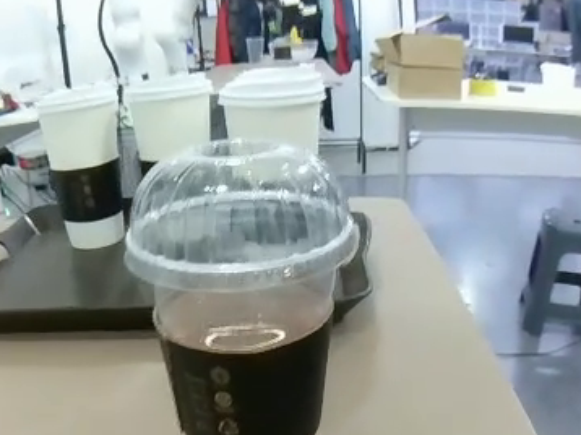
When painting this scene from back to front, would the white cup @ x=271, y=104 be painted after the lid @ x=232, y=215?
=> no
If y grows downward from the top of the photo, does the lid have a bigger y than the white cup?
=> yes
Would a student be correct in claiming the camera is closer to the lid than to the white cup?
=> yes
